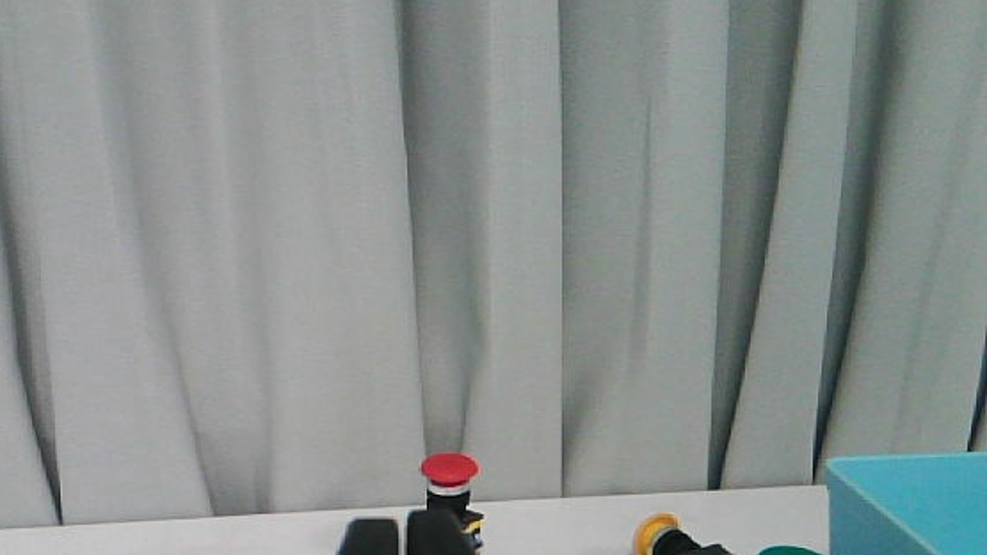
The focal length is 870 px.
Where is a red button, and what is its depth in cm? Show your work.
Pixel: (447, 468)
Edges: (422, 470), (479, 470)
Size in pixels = 479 - 422 = 57 px
Real size: about 3.7 cm
Depth = focal length * real size / size in pixels = 870 * 3.7 / 57 = 56.5 cm
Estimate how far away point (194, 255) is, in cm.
63.1
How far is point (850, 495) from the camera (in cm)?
46.8
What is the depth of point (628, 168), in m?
0.612
